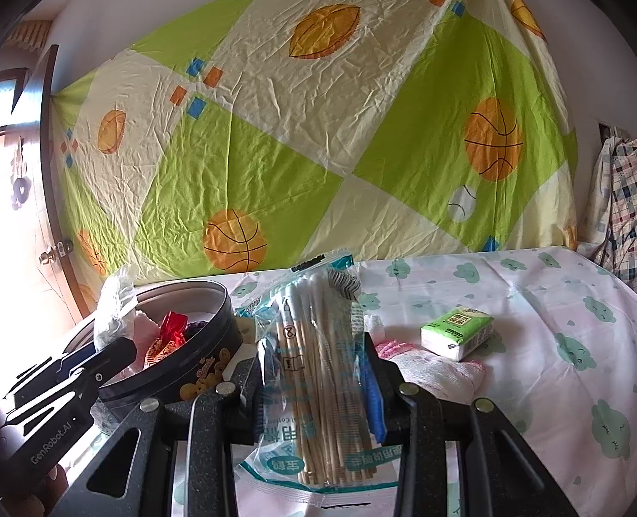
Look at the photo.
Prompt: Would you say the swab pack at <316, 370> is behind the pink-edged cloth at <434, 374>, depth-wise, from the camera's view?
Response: no

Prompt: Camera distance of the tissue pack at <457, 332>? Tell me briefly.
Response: Roughly 207 millimeters.

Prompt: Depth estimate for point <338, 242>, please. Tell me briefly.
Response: The camera is 506 millimeters from point <338, 242>.

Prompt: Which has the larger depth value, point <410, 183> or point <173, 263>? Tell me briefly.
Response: Point <173, 263> lies farther out.

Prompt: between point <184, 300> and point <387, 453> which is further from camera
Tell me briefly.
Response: It would be point <184, 300>.

